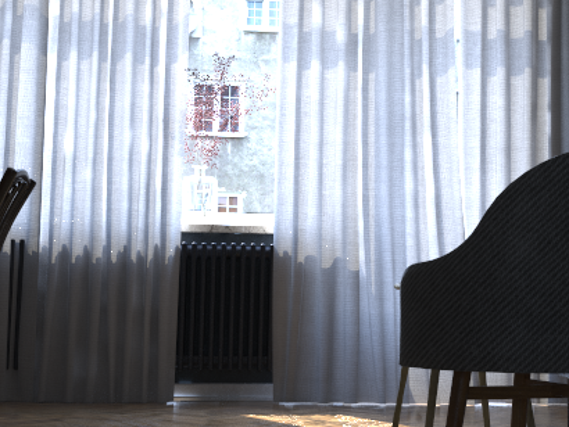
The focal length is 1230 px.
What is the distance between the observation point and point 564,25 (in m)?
5.97

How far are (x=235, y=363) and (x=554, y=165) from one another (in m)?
3.64

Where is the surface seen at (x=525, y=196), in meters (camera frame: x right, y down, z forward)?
(0.48, -0.03, 2.43)

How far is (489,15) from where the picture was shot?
5.93 metres

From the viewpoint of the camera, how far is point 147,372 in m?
5.77

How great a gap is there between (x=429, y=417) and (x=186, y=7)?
322 cm

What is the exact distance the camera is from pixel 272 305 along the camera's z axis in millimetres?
5867

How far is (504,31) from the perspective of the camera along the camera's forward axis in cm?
598

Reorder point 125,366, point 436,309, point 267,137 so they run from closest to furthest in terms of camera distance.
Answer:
point 436,309, point 125,366, point 267,137

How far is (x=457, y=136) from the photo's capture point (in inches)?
233

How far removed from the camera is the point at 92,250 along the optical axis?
19.0ft

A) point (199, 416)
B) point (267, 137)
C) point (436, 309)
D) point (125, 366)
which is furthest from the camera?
point (267, 137)

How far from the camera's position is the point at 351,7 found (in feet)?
19.4

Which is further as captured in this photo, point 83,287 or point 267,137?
point 267,137

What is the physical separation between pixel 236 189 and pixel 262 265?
56cm

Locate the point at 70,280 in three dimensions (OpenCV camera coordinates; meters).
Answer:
(-0.98, 0.31, 5.78)

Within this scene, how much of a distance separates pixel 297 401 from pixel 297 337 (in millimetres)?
300

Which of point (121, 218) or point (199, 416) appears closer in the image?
point (199, 416)

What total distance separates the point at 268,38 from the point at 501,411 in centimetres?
223

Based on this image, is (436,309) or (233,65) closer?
(436,309)

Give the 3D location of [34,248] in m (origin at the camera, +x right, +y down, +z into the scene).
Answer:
(-1.15, 0.16, 5.80)

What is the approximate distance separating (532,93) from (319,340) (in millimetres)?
1588

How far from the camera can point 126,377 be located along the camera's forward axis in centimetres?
576
